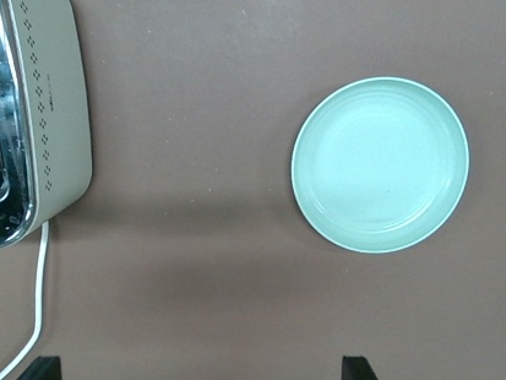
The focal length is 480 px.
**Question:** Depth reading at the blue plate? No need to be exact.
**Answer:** about 0.54m

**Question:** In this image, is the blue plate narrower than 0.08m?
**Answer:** no

